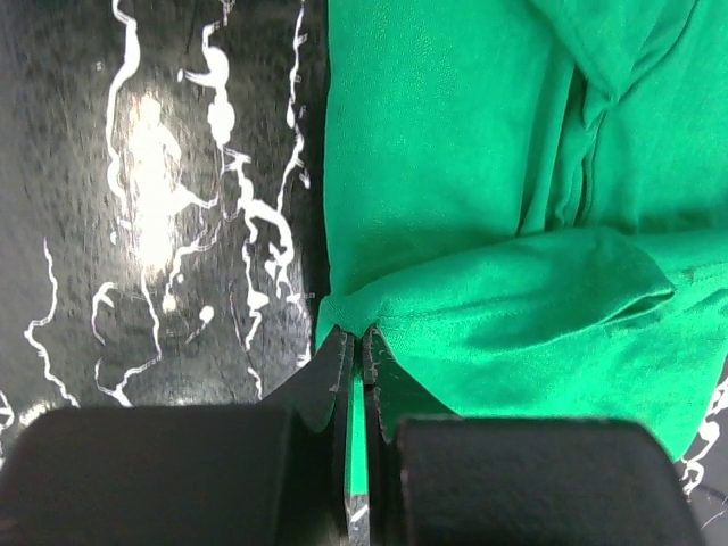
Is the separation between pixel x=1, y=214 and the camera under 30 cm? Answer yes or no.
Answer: yes
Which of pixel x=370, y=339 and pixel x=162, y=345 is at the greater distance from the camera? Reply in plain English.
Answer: Between pixel x=370, y=339 and pixel x=162, y=345, the object deeper in the scene is pixel x=162, y=345.
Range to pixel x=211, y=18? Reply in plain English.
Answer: Along the camera's viewing axis, pixel x=211, y=18 is 13.5 cm out.
